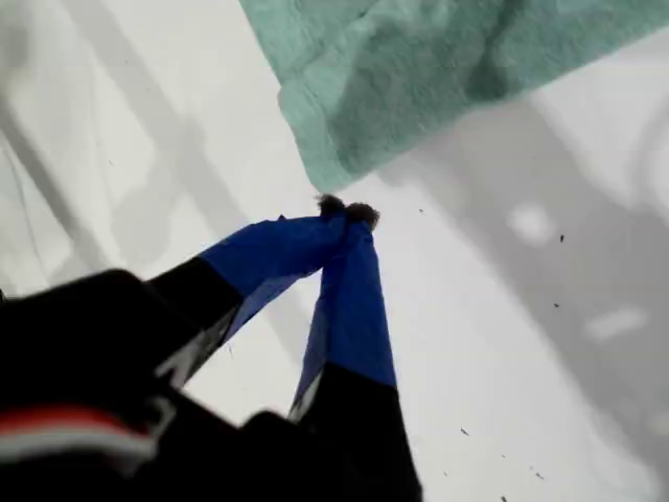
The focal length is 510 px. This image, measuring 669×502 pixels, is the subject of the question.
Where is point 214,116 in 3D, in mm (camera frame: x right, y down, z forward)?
(-58, -67, 255)

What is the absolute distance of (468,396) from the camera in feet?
0.797

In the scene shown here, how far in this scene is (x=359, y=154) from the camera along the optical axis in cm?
21.2

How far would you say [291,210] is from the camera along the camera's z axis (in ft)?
0.836

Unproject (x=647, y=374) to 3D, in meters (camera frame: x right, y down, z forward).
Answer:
(0.116, 0.046, 0.190)

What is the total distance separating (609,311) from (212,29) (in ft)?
0.658

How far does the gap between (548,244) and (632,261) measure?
27mm

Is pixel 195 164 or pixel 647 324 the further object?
pixel 195 164

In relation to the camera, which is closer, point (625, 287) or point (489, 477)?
point (625, 287)

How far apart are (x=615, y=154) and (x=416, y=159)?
0.069 meters

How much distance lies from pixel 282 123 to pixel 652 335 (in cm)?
16.9

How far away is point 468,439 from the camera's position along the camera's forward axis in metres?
0.254

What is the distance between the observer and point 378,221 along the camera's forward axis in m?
0.228

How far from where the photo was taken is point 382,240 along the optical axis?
23.1cm

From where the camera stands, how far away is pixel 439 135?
0.636 feet

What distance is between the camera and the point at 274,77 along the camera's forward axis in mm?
224

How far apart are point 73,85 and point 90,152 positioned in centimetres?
4.2

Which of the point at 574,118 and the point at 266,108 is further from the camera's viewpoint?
the point at 266,108

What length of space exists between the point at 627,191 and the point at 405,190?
0.263ft

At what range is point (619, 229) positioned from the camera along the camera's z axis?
0.174m

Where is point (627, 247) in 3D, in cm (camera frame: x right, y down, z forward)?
(10.0, -0.1, 17.5)
